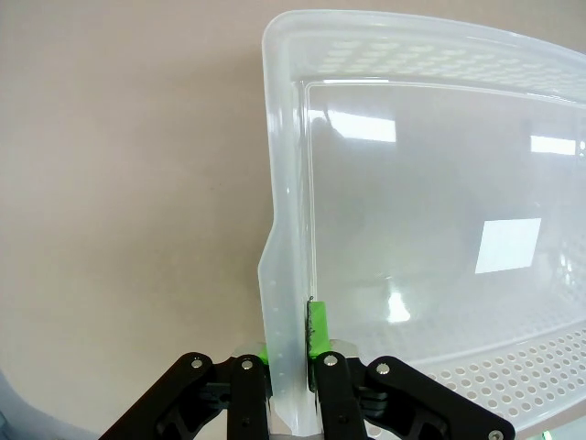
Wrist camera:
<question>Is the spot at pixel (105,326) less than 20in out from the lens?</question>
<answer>Yep.</answer>
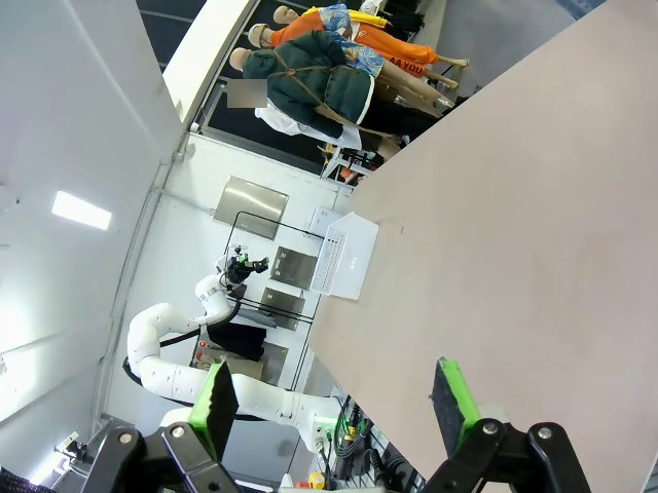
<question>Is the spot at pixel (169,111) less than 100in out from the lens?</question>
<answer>Nope.</answer>
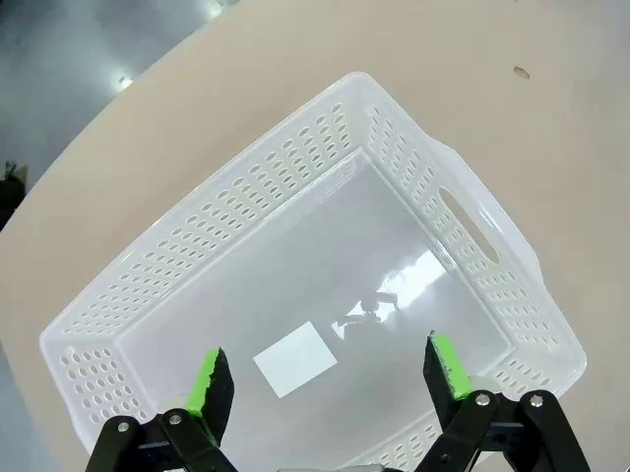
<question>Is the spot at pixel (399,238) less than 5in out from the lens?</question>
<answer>Nope.</answer>
